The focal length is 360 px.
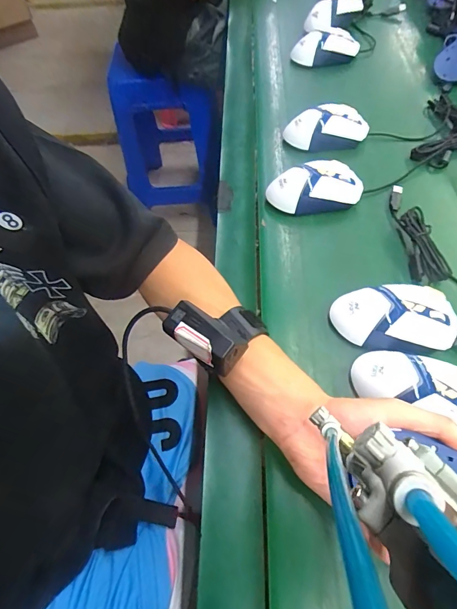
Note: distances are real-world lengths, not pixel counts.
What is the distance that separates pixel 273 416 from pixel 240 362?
2.03 inches

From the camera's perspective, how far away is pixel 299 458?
0.909 ft

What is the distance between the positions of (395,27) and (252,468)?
3.128 feet

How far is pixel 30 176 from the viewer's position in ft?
0.868

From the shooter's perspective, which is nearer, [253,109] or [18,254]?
[18,254]

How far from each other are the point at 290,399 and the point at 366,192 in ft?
1.137

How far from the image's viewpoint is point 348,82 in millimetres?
719

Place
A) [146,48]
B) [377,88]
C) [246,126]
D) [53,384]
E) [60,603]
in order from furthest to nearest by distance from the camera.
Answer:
[146,48] → [377,88] → [246,126] → [60,603] → [53,384]

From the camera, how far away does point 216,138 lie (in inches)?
51.66

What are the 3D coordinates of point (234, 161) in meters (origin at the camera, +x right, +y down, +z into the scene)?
(0.010, -0.214, 0.551)

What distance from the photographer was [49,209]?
27.9 centimetres

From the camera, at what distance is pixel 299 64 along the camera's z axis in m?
0.728

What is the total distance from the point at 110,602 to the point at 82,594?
0.033 metres

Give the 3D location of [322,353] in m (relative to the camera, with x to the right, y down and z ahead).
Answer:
(0.123, 0.064, 0.468)

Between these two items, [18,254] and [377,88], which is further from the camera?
[377,88]

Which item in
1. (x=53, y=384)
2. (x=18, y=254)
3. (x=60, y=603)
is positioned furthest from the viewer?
(x=60, y=603)

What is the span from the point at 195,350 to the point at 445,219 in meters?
0.405

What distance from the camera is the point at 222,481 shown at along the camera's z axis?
31.5 centimetres

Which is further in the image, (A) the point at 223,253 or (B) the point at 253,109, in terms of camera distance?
(B) the point at 253,109

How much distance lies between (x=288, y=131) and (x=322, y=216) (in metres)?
0.173

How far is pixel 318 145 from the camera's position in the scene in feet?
1.831

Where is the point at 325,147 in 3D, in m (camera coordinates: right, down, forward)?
(0.148, -0.239, 0.557)

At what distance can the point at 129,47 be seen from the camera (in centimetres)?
120.5
